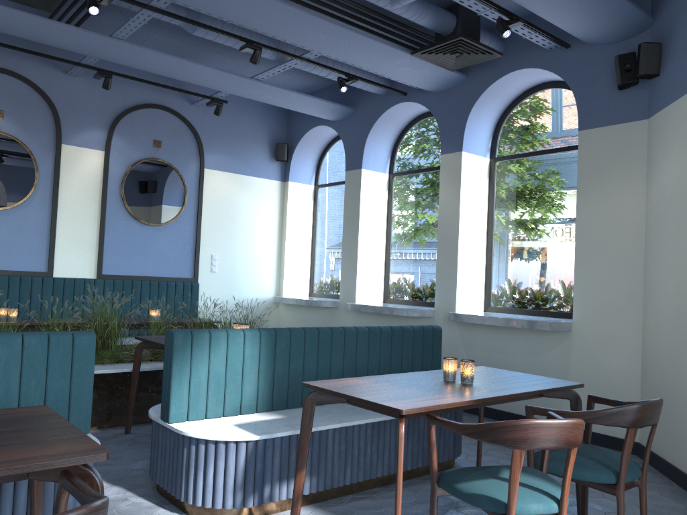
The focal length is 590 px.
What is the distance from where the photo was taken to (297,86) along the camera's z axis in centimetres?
816

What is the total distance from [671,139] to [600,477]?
2806mm

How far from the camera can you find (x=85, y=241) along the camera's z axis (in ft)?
22.9

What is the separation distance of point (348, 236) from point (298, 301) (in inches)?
43.3

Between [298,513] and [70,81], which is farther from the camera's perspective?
[70,81]

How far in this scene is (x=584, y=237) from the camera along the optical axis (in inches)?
203

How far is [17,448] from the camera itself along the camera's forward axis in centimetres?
166

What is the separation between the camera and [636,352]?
4.75m

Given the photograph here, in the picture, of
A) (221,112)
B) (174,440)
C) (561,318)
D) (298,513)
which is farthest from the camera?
(221,112)

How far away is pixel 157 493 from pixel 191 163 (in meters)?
5.24

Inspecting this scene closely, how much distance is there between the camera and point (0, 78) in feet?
21.1

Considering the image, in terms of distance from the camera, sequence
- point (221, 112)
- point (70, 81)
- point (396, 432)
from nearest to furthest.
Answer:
point (396, 432)
point (70, 81)
point (221, 112)

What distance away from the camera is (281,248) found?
874 cm

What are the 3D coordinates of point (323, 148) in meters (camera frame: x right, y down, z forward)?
(-0.30, -1.62, 8.86)

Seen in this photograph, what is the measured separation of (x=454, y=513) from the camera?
330 cm

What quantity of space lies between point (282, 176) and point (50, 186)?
3183mm

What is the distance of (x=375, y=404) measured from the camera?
8.26ft

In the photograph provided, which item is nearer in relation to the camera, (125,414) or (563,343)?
(125,414)

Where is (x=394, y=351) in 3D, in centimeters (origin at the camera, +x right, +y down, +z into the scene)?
(37, 68, 427)

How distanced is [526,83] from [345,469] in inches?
174

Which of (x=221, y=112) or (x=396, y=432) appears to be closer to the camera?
(x=396, y=432)

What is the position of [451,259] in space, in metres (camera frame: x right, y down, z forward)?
(1.13, 0.02, 6.27)

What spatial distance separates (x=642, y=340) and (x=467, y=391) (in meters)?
2.55
